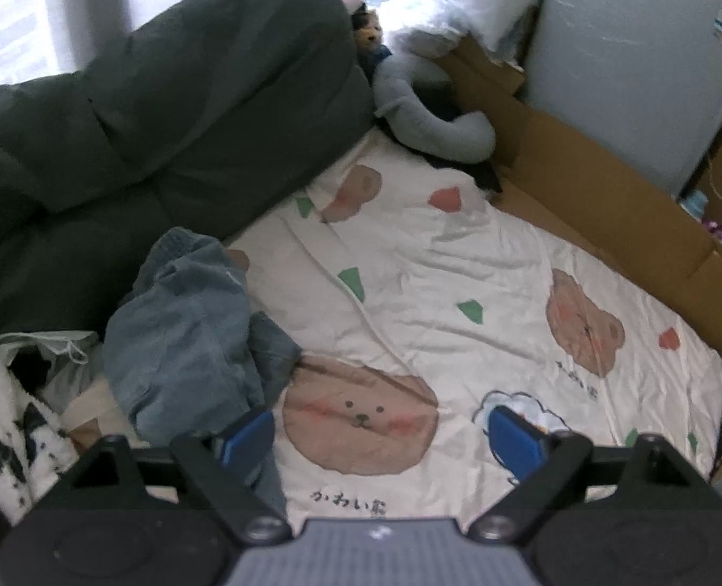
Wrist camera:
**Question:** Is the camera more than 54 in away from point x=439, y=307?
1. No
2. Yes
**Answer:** 1

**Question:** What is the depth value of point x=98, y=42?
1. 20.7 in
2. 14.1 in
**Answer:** 2

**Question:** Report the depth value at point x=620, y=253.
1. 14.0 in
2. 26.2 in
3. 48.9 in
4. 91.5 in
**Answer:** 2

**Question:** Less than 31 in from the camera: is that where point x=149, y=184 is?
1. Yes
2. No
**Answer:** 1

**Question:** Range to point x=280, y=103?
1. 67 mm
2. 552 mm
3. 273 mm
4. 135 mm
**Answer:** 2

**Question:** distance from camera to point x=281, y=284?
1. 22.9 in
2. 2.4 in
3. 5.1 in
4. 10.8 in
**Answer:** 1

